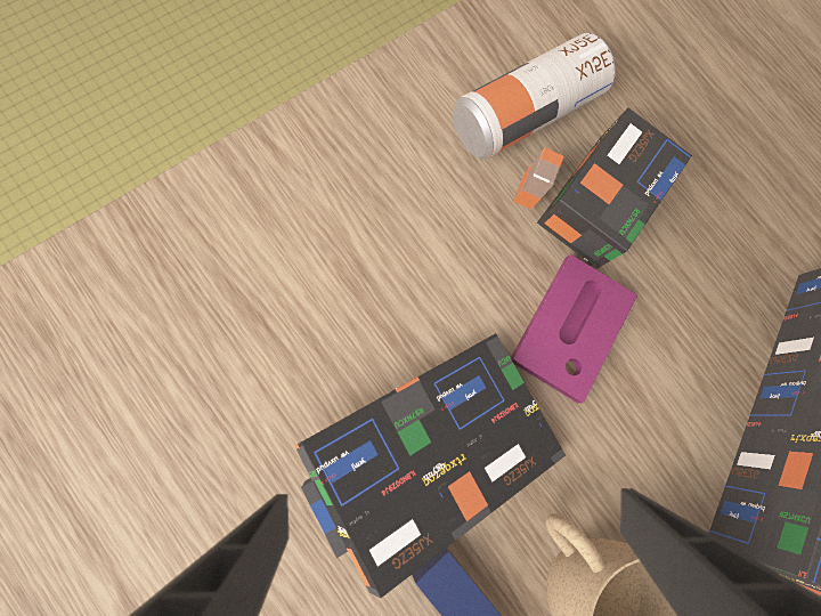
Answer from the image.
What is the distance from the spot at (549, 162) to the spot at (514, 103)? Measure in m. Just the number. 0.055
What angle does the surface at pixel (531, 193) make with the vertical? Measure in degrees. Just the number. 0
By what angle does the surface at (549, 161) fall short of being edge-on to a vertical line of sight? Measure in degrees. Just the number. 90
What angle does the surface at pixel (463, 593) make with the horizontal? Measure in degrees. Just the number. 0
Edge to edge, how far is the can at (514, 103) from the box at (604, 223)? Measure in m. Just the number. 0.027
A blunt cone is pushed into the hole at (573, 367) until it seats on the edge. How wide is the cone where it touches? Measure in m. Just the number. 0.014
